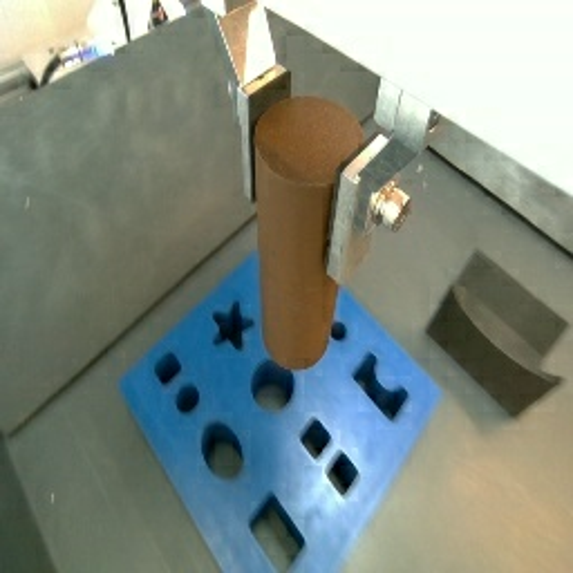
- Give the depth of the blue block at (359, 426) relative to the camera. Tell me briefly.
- Its depth is about 32.5 cm.
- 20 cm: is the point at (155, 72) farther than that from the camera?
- yep
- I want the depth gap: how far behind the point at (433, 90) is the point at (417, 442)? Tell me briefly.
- That's about 29.8 cm.
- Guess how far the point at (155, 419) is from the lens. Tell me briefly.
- Estimated at 32.1 cm.
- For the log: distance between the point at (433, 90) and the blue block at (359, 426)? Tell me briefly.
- They're about 28.6 cm apart.
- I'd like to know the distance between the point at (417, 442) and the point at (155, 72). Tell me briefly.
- Estimated: 42.9 cm.
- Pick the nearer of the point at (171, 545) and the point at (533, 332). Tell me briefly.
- Closer: the point at (171, 545)
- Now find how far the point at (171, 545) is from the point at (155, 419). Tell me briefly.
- Roughly 8.9 cm.
